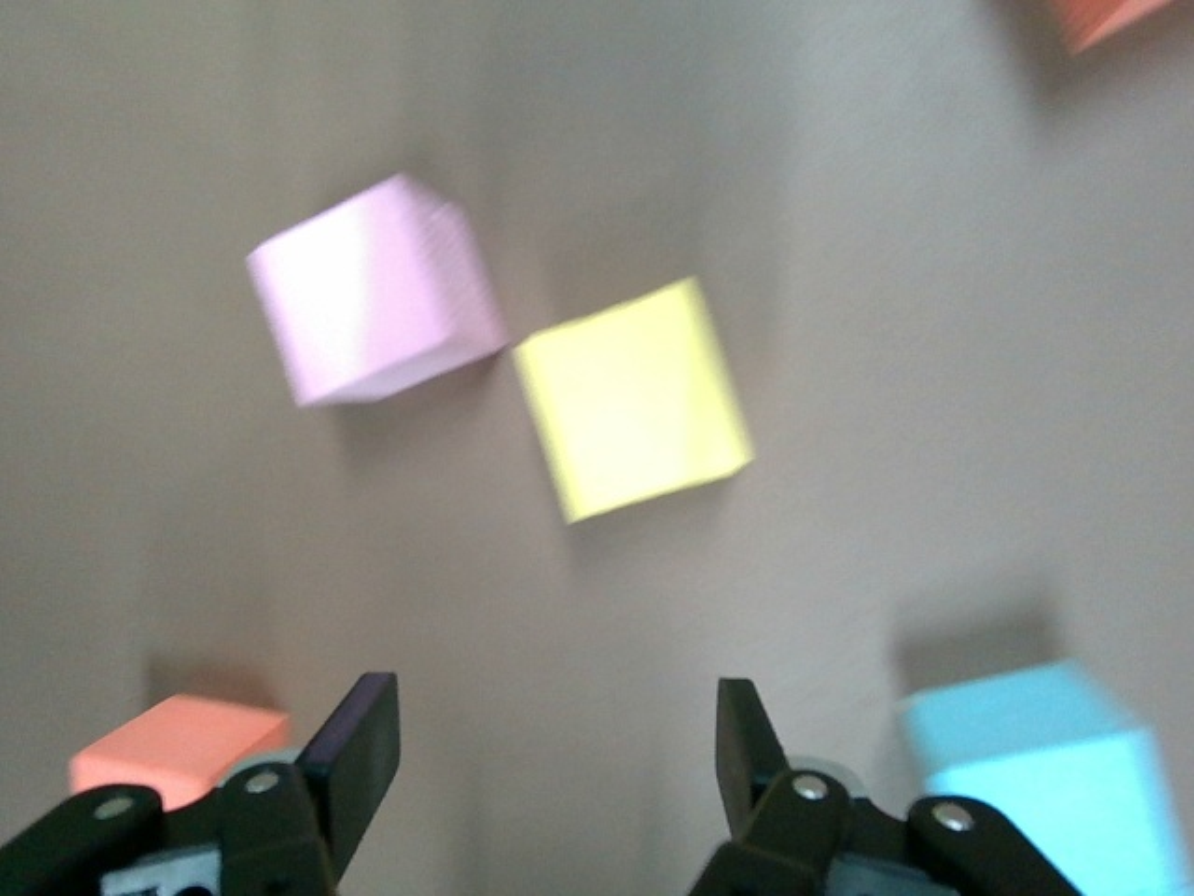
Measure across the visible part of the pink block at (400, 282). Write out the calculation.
Real size ≈ 8.7 cm
Opposite edges: (273, 328), (479, 254)
Size in pixels = √((479 - 273)² + (328 - 254)²) = 219 px
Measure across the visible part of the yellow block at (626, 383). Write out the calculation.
Real size ≈ 6.3 cm
Opposite edges: (603, 312), (662, 493)
Size in pixels = √((662 - 603)² + (493 - 312)²) = 190 px
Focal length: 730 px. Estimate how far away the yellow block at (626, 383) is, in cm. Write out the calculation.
Distance from the camera = focal length × real size / size in pixels = 730 × 6.3 / 190 = 24.2 cm
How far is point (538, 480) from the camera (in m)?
0.312
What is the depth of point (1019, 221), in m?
0.265
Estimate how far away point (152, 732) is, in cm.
32.4
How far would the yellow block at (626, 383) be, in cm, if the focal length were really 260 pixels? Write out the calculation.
Distance from the camera = focal length × real size / size in pixels = 260 × 6.3 / 190 = 8.6 cm
